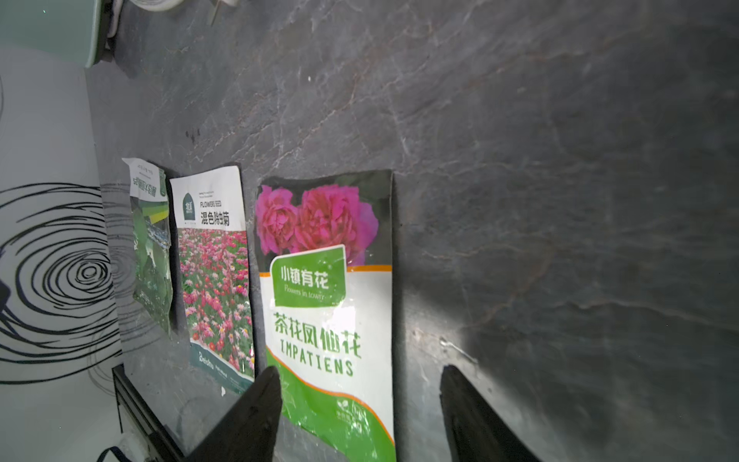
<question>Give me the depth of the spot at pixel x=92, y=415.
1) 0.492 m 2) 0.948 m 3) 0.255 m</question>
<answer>1)</answer>
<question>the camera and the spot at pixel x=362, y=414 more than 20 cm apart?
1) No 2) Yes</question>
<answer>1)</answer>
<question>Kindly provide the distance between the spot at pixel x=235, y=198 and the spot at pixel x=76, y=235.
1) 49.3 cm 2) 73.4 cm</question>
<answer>1)</answer>
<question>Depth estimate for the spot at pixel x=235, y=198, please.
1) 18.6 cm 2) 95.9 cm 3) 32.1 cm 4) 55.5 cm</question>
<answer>1)</answer>
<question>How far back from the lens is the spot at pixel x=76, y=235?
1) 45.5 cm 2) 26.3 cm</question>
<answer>1)</answer>
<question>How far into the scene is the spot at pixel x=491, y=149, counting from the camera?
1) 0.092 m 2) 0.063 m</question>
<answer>1)</answer>
